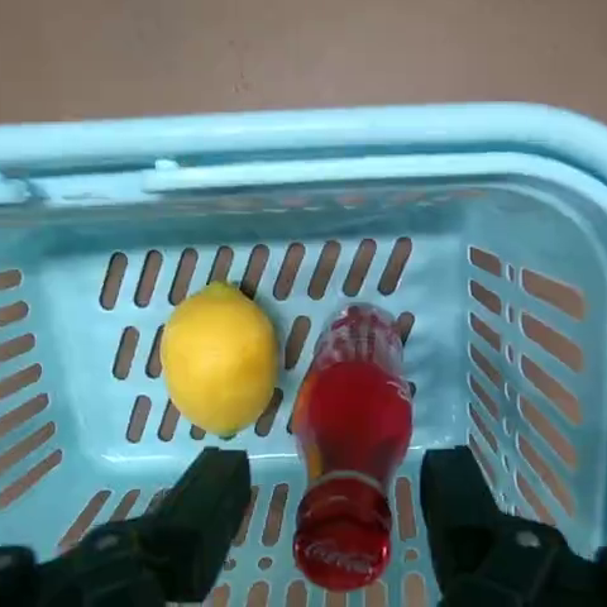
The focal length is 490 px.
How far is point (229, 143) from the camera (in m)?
0.12
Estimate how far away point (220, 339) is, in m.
0.26
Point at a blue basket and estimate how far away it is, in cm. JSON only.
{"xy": [535, 252], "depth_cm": 18.8}
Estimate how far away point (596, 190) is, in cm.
12.2
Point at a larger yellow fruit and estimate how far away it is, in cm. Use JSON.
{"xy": [218, 347], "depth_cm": 25.8}
